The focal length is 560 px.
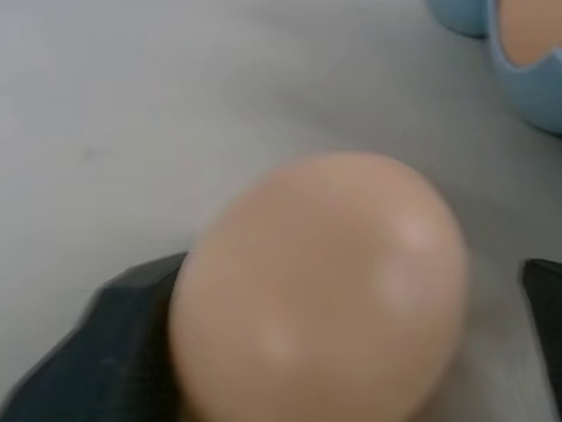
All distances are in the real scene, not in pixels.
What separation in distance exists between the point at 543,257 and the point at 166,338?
77 mm

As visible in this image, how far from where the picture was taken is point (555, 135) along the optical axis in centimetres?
13.4

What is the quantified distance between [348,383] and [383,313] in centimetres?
1.0

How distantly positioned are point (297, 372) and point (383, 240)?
0.02 m

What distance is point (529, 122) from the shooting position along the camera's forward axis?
137 mm

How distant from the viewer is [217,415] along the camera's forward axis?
0.07 metres

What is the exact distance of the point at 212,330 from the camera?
0.231 feet

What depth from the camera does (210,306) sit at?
72mm

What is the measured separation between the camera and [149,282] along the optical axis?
8.2 cm

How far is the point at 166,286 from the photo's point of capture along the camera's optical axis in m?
0.08

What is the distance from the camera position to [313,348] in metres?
0.06

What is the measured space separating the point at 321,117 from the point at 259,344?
81mm

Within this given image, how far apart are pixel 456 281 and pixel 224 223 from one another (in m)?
0.03

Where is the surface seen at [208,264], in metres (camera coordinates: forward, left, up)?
(0.076, 0.010, -0.007)

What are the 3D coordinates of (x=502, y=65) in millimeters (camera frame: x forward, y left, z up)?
(120, -49, 32)

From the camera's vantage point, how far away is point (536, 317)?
91 millimetres

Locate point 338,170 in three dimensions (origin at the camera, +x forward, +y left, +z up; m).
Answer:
(0.081, -0.008, 0.006)
